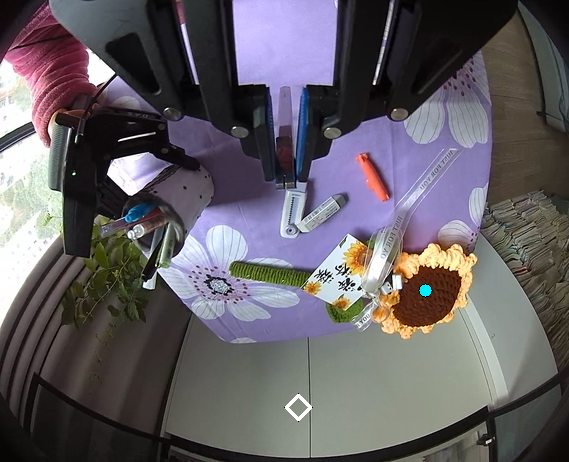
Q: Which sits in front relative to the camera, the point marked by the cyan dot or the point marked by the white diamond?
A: The point marked by the cyan dot.
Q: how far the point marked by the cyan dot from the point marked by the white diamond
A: Approximately 19.5 inches.
